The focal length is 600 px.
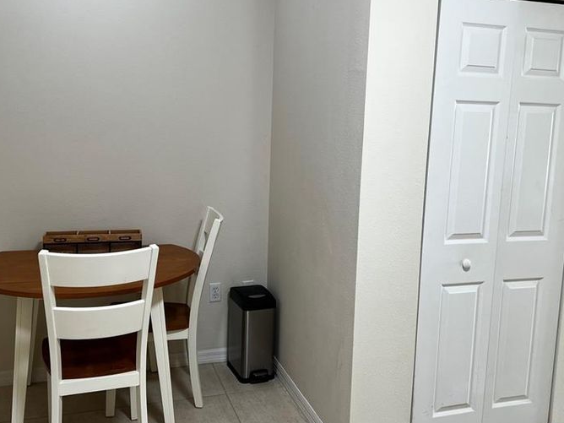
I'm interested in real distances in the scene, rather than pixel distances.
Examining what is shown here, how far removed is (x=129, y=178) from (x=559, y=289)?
2189mm

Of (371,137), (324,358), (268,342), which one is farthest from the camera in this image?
(268,342)

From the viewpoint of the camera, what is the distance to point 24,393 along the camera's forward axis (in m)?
2.58

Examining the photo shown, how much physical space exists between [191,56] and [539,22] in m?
1.74

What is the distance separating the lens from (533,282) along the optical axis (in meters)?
2.62

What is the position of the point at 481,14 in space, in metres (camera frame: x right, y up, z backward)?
(0.78, 0.77, -2.34)

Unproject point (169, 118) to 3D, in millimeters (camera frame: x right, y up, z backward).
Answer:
(-609, 502, -3266)

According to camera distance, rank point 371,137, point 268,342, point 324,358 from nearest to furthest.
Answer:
point 371,137, point 324,358, point 268,342

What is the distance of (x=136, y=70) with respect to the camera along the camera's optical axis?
317 cm

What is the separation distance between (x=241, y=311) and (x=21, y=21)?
1840 millimetres

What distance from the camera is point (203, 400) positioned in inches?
122

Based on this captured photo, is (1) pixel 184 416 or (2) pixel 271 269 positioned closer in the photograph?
(1) pixel 184 416

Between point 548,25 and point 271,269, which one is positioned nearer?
point 548,25

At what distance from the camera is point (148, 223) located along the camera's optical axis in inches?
131

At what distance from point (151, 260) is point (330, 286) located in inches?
30.9

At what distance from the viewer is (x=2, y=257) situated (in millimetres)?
2920

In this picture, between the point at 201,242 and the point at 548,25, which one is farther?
the point at 201,242

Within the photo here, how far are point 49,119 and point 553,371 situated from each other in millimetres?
2715

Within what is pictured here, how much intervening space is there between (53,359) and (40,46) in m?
1.59

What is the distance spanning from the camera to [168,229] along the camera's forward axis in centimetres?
335

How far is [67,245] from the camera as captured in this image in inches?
116

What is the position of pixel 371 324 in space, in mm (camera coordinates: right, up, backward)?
(357, -453, -2421)

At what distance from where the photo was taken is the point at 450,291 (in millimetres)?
2511
